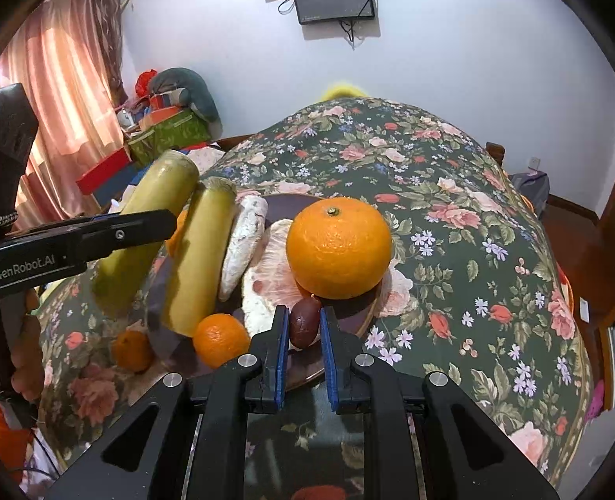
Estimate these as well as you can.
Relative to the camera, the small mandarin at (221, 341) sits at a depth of 12 centimeters.
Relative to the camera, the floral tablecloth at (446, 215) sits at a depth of 21 centimeters.
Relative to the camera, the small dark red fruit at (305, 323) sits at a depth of 12 centimeters.
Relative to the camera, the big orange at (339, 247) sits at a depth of 13 centimeters.
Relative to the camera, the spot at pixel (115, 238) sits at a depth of 9 centimeters.
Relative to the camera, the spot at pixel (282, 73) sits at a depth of 115 centimeters.
